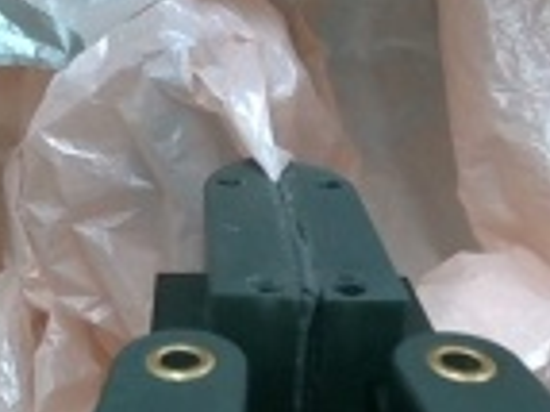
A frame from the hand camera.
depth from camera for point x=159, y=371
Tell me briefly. Point x=159, y=371 has a depth from the camera of 6.9 centimeters.
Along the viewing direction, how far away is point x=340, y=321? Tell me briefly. Measured from the camera, point x=340, y=321 is 7.8 centimeters away.
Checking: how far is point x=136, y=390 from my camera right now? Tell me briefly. From where the picture was taken, point x=136, y=390 is about 6.6 centimeters away.
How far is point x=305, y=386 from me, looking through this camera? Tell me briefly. Along the camera's viewing axis, point x=305, y=386 is 8.1 centimeters out.
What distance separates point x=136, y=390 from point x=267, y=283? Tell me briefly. Measured point to point, point x=136, y=390 and point x=267, y=283 are 1.9 centimeters apart.
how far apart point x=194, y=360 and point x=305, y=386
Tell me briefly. A straight line from point x=194, y=360 to point x=305, y=386 would be 1.5 centimeters long.
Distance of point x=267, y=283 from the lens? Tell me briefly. Seen from the camera, point x=267, y=283 lies at a depth of 8.0 centimeters.
